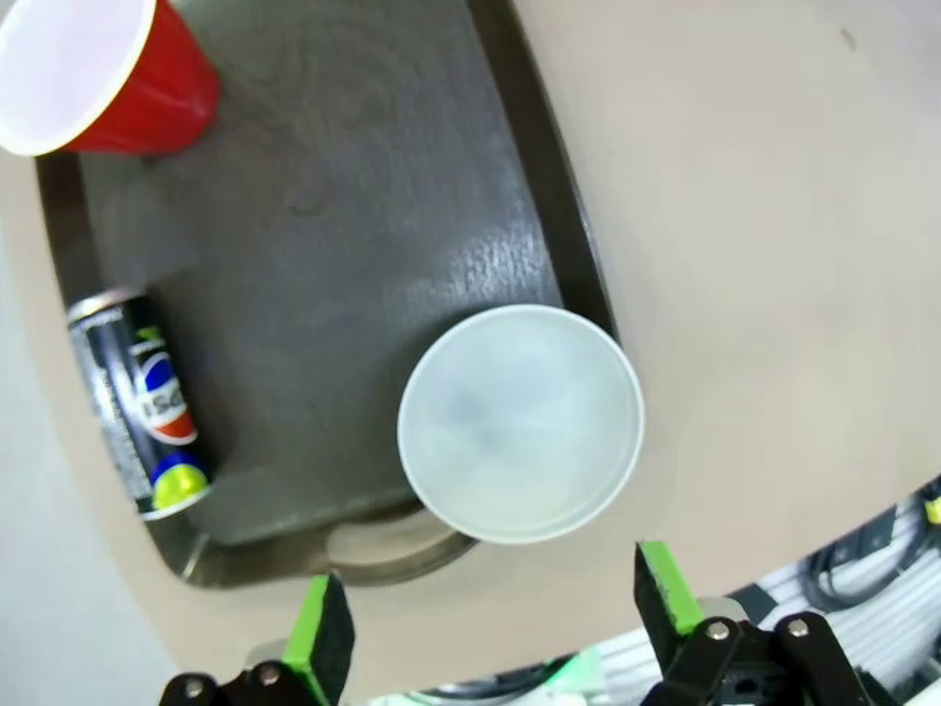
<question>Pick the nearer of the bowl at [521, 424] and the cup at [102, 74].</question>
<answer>The cup</answer>
